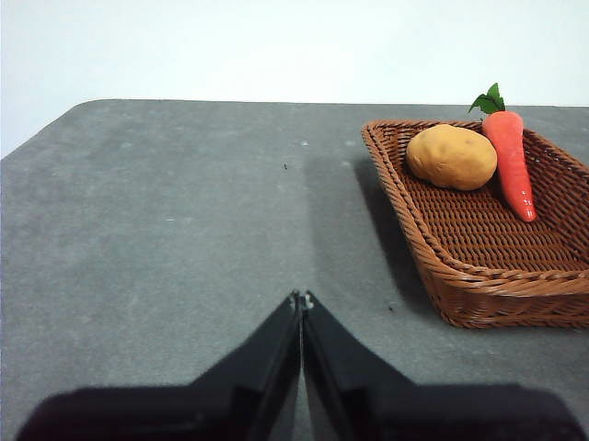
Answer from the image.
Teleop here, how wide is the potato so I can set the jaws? Around 61 mm
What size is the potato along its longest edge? Around 87 mm
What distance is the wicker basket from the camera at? Around 247 mm
